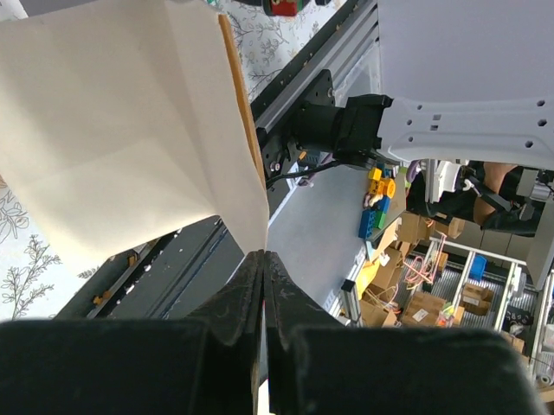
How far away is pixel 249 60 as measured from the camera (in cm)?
42.3

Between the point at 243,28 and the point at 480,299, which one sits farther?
the point at 480,299

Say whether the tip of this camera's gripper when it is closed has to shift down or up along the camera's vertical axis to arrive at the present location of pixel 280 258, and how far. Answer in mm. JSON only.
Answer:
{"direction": "down", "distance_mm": 60}

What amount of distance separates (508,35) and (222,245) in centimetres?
57.5

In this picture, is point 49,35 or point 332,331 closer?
point 332,331

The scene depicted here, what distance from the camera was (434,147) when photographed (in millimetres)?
378

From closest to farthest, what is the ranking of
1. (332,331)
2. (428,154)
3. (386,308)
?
(332,331)
(428,154)
(386,308)

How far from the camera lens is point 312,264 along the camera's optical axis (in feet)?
2.289

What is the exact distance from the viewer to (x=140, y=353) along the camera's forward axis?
0.031 meters

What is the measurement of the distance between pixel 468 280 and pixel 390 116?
13.790 ft

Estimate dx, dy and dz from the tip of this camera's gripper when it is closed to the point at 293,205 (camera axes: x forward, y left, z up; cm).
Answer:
(43.4, -3.2, 2.4)

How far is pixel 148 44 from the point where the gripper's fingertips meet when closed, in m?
0.106

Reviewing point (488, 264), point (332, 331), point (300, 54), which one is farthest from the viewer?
point (488, 264)

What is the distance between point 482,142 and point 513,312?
411.2 cm

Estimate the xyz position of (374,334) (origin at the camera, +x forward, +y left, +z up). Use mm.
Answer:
(33, -9, -11)

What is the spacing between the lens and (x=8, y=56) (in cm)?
14.3

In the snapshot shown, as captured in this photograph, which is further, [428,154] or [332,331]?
[428,154]

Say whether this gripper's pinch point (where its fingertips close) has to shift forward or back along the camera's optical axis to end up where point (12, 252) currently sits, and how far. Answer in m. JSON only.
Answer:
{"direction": "forward", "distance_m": 0.107}

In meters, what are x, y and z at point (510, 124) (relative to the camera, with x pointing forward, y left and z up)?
(0.322, -0.200, 0.072)

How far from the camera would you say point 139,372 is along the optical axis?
30 millimetres

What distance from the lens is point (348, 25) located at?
1.994 ft

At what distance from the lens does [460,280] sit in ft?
13.275

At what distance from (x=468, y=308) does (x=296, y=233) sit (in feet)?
12.757

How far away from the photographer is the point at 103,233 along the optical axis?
19.4cm

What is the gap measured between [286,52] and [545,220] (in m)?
0.864

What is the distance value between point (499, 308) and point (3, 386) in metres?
4.388

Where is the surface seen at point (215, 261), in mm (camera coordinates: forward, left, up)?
(447, 75, -65)
